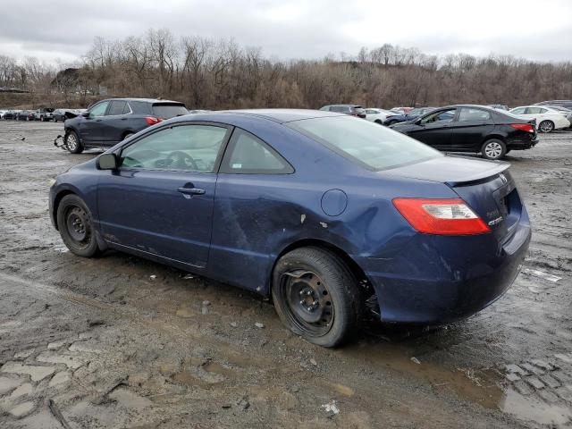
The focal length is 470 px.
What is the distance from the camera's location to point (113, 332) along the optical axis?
3.32 m

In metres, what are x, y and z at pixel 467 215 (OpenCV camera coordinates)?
(1.03, 0.01, 2.67)

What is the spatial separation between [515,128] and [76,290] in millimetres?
11808

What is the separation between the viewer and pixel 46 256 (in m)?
4.96

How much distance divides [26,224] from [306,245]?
468 cm

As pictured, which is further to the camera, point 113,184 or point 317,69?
point 317,69

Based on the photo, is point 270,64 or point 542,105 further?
point 270,64

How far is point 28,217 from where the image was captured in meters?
6.57

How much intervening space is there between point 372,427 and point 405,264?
2.92 feet

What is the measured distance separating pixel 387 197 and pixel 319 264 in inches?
24.0

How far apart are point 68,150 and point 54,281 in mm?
12220

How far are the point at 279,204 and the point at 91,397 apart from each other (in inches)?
62.2

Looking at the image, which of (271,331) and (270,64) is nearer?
(271,331)

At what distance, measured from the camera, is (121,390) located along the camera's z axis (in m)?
2.67

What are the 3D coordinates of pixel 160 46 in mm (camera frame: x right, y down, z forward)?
(-18489, -24674, 69375)

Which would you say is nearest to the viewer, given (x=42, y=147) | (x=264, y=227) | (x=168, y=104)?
(x=264, y=227)

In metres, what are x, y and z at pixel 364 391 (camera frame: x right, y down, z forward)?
(0.44, 1.01, 2.67)

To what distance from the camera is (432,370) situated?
2.89 meters

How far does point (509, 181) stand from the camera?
3.29 m

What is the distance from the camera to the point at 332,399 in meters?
2.60

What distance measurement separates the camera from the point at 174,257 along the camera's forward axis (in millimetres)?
3850

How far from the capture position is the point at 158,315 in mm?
3590

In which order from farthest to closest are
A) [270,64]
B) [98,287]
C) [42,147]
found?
1. [270,64]
2. [42,147]
3. [98,287]
